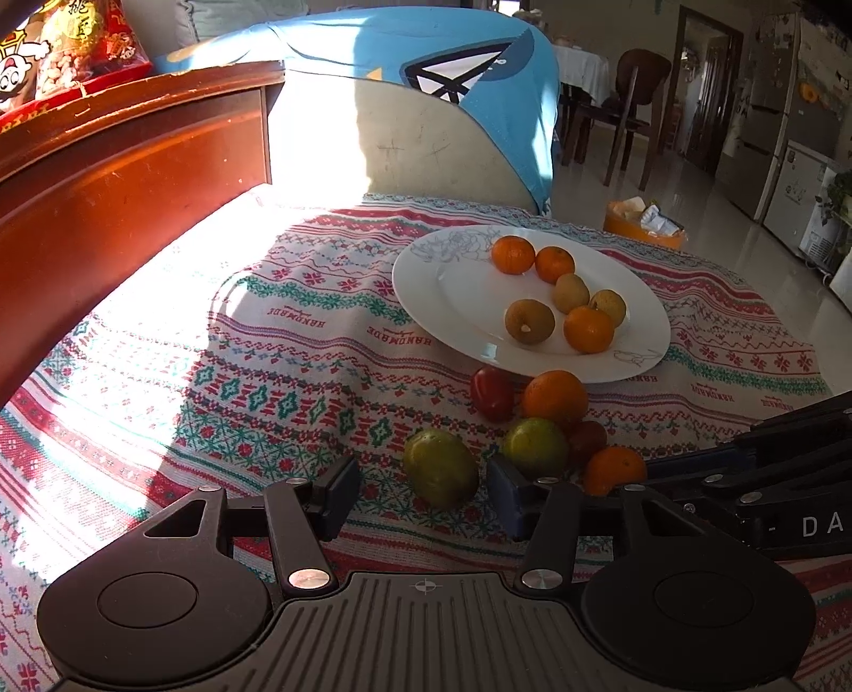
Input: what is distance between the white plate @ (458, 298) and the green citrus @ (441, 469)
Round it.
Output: approx. 14 centimeters
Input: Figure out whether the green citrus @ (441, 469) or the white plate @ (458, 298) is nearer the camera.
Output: the green citrus
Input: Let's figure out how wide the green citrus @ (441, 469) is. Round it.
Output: approx. 3 centimeters
